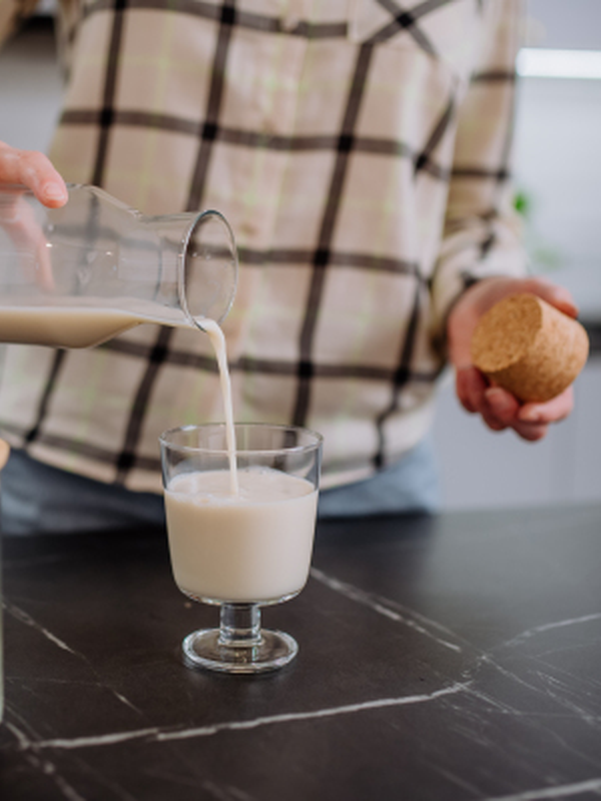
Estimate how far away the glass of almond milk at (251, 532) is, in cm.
72.1
